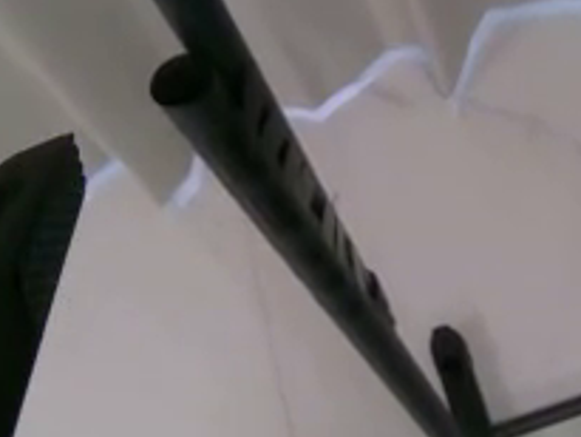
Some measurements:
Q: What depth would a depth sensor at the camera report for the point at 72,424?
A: In camera coordinates, the point at 72,424 has a depth of 44.5 inches.
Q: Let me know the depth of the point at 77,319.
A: The point at 77,319 lies at roughly 47.1 inches from the camera.
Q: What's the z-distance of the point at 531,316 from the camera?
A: From the lens, the point at 531,316 is about 39.8 inches away.
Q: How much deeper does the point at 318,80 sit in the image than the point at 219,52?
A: Measured from the camera, the point at 318,80 sits behind the point at 219,52 by 34.4 inches.
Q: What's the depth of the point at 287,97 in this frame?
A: The point at 287,97 has a depth from the camera of 47.7 inches.
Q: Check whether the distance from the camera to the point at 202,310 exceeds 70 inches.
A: No.
